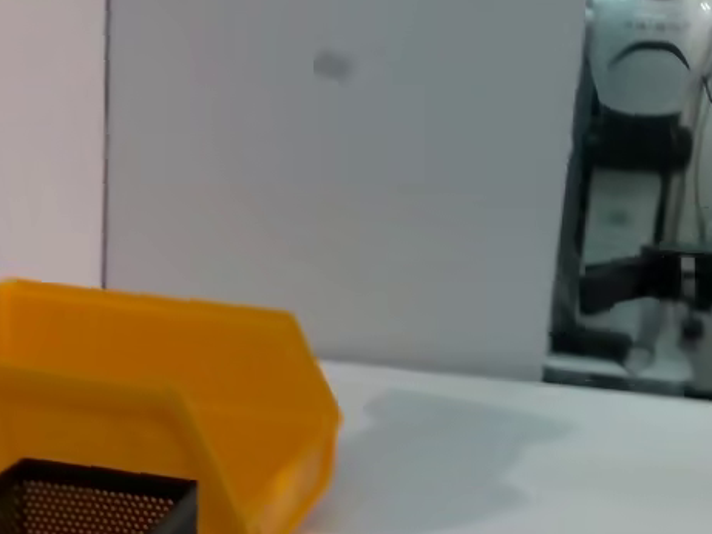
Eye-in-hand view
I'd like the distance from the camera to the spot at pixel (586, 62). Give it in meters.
2.272 m.

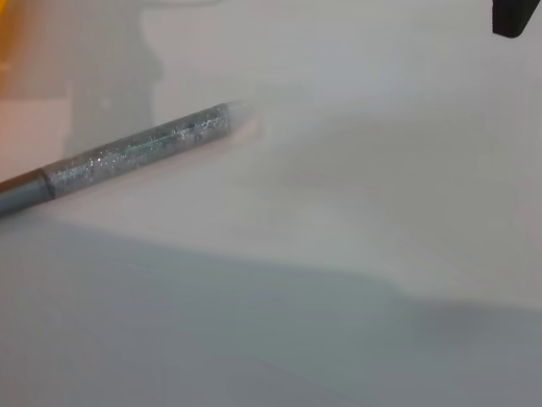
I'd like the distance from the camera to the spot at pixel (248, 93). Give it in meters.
0.287 m.

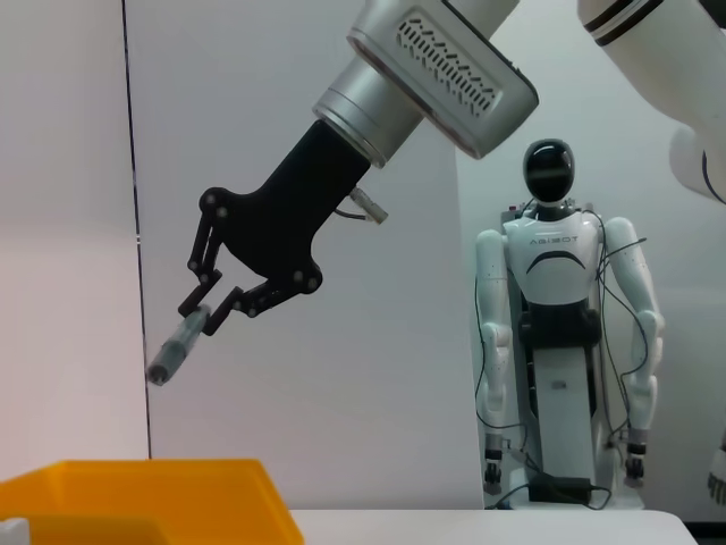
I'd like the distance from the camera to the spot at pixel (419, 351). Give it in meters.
0.795 m.

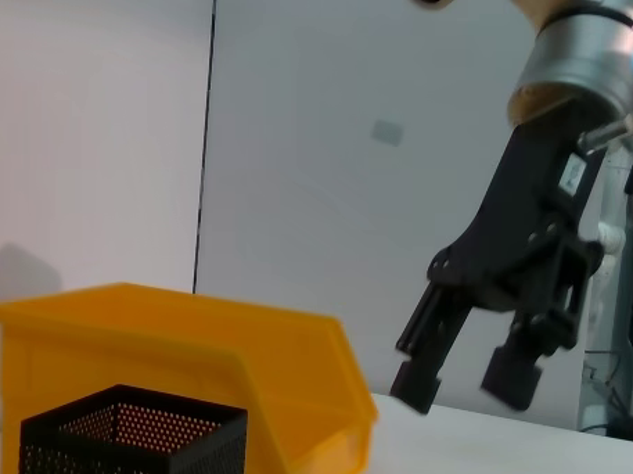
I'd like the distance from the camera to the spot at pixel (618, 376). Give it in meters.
2.440 m.

